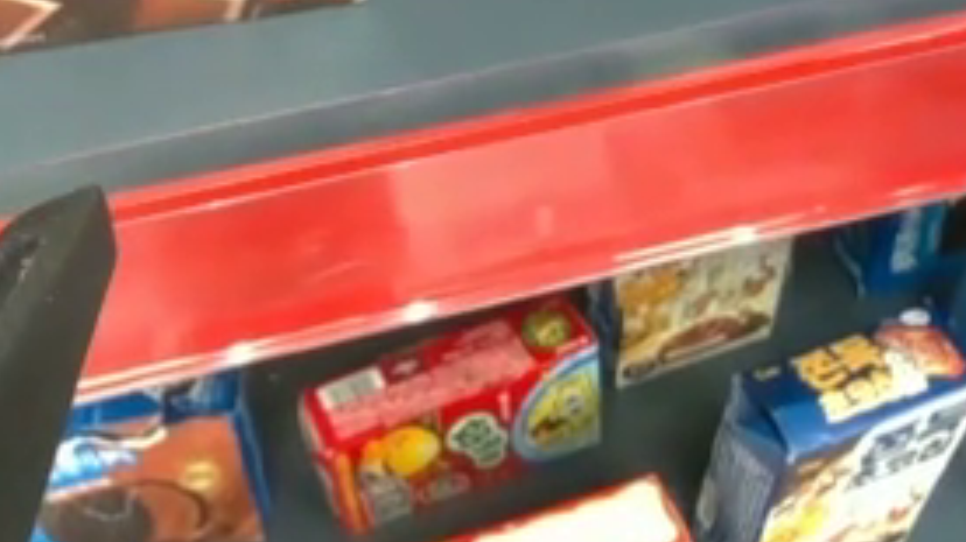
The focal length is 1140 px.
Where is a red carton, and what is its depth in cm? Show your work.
Position in the image: (470, 407)
Opposite edges: (318, 465), (596, 359)
Apparent size = √((596 - 318)² + (465 - 359)²) = 298 px
Real size ≈ 15.8 cm
Depth = focal length × real size / apparent size = 1140 × 15.8 / 298 = 60.4 cm
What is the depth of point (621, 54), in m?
0.260
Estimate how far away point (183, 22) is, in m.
0.268
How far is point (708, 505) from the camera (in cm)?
58.3
